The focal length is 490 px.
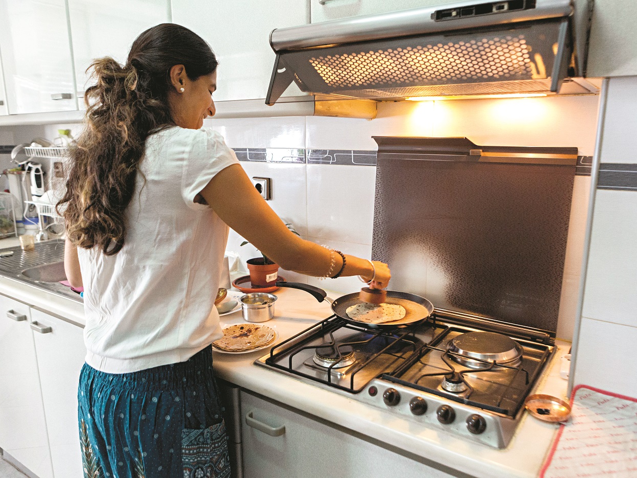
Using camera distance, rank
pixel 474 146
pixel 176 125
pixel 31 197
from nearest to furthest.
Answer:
pixel 176 125 → pixel 474 146 → pixel 31 197

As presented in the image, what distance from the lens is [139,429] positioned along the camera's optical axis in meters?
1.09

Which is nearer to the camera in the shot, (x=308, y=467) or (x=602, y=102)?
(x=602, y=102)

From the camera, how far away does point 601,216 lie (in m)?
0.92

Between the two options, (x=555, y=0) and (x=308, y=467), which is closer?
(x=555, y=0)

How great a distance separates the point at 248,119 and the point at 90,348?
104cm

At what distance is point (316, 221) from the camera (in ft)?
5.73

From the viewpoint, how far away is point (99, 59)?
1.02 m

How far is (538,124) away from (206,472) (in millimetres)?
1165

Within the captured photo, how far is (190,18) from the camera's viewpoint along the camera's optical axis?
148cm

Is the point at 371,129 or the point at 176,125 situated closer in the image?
the point at 176,125

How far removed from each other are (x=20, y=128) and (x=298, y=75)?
7.78ft

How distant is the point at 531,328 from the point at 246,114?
1.01 meters

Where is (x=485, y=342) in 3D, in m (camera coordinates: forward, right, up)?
(1.19, 0.41, -0.25)

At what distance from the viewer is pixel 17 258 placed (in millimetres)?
2252

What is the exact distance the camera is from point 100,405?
1127 millimetres

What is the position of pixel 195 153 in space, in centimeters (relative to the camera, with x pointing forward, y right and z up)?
(95, -23, 16)

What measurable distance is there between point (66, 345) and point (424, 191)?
49.7 inches

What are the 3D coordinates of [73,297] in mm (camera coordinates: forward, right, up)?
(1680, -822, -196)

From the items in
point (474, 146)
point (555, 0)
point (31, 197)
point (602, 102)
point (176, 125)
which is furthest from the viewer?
point (31, 197)

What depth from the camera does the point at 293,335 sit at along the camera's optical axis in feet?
4.38

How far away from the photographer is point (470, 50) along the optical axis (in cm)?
90

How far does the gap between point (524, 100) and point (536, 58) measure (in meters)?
0.43
